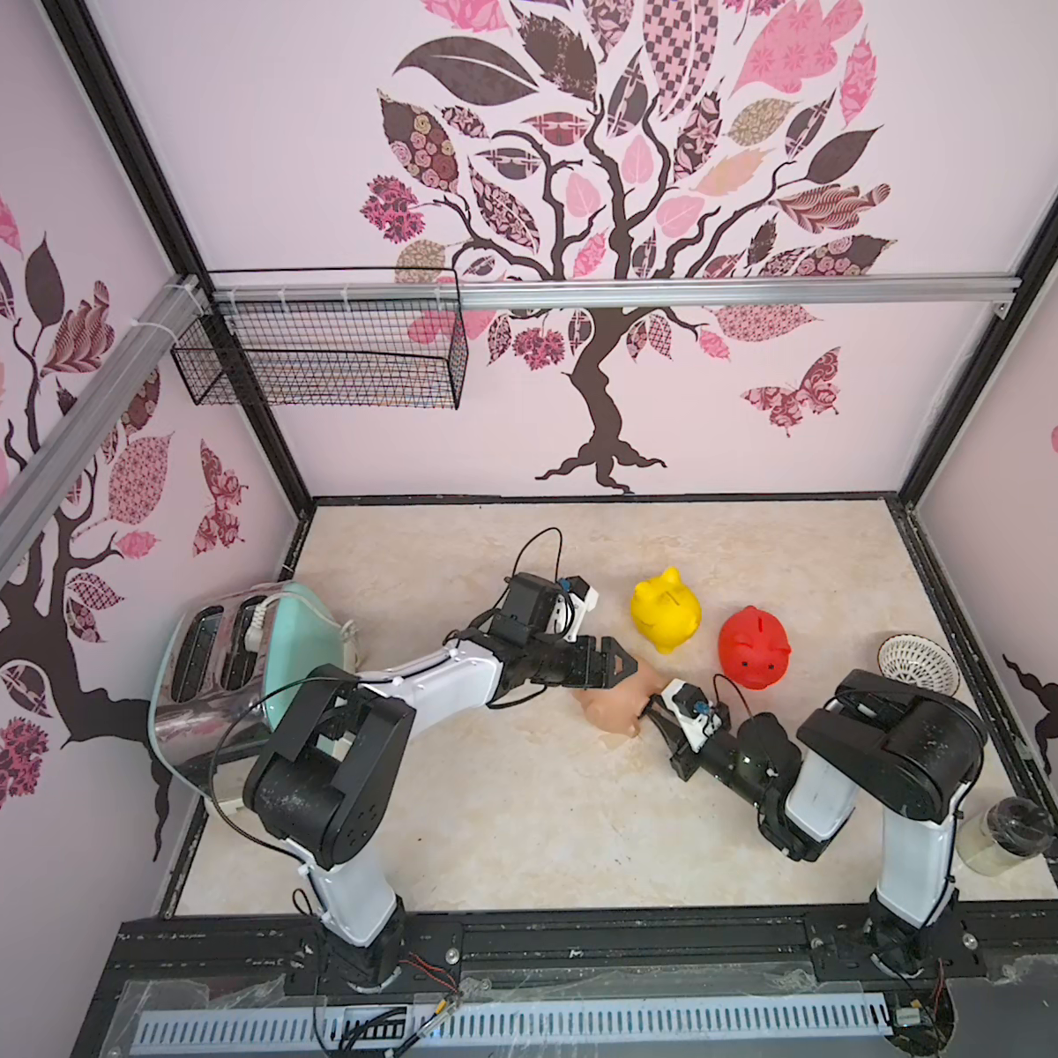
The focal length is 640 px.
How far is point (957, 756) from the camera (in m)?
0.51
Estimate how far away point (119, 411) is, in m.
0.73
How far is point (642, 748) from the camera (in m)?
0.92
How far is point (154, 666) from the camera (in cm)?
80.5
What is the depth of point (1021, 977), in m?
0.74
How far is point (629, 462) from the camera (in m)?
1.23
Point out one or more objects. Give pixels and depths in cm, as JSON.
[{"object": "pink piggy bank", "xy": [618, 707], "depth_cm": 86.3}, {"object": "yellow piggy bank", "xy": [666, 612], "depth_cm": 97.6}, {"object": "red piggy bank", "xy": [753, 647], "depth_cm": 91.7}, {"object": "white sink strainer", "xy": [920, 661], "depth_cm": 97.9}, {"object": "black wire basket", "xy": [227, 355], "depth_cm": 98.9}, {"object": "mint green chrome toaster", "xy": [229, 662], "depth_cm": 79.8}]
